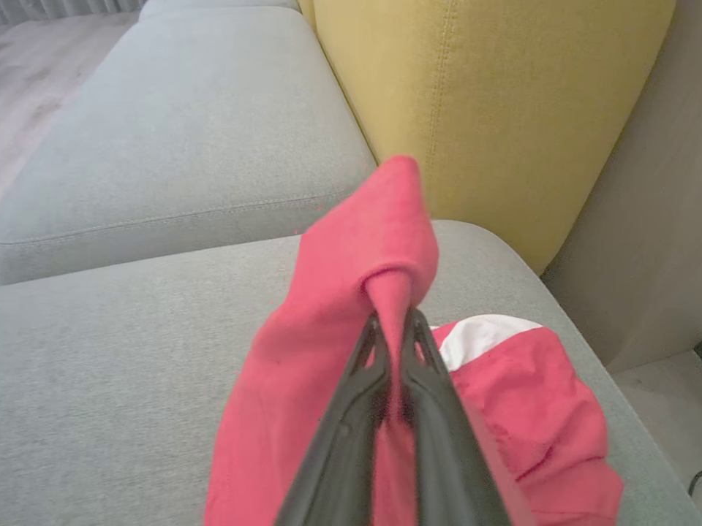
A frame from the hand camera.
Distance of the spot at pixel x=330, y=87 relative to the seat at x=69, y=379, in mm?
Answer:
676 mm
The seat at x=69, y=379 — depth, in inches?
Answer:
11.0 in
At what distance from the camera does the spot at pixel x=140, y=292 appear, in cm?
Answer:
35.0 cm
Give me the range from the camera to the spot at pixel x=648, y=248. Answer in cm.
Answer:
47.3 cm
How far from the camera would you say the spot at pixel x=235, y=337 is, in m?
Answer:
0.300 m
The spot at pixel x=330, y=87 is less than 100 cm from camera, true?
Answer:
yes
